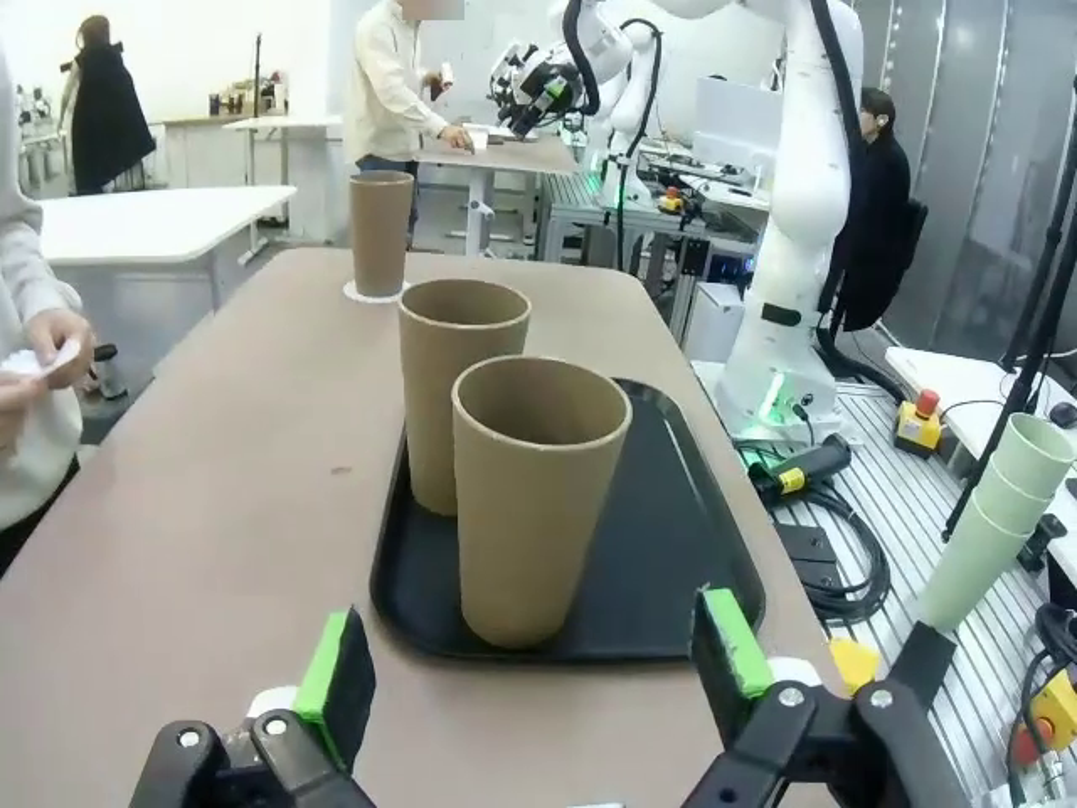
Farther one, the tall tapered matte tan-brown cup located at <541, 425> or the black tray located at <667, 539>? Between the tall tapered matte tan-brown cup located at <541, 425> and the black tray located at <667, 539>, the one lying at greater depth is the black tray.
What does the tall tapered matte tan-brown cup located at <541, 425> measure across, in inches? For the tall tapered matte tan-brown cup located at <541, 425>, the width is 2.8 inches.
